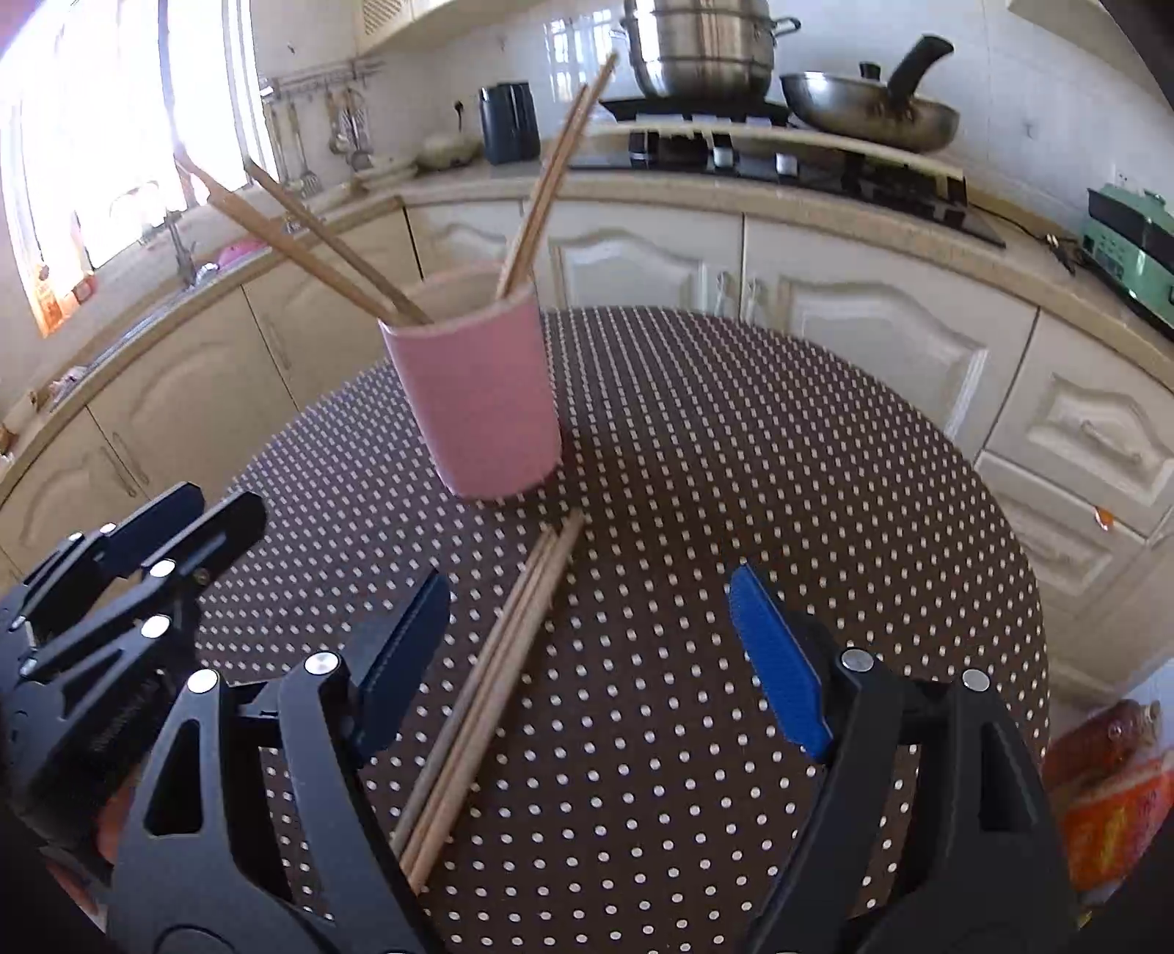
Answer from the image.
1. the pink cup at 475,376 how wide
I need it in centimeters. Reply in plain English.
The breadth of the pink cup at 475,376 is about 7.4cm.
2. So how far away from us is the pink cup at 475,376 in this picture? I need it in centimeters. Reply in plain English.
The pink cup at 475,376 appears at a camera distance of 20.3cm.
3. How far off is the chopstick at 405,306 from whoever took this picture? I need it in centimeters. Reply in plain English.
The chopstick at 405,306 is at a depth of 22.1cm.
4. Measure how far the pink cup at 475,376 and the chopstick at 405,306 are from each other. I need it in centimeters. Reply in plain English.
The pink cup at 475,376 and the chopstick at 405,306 sit about 6.6cm from each other.
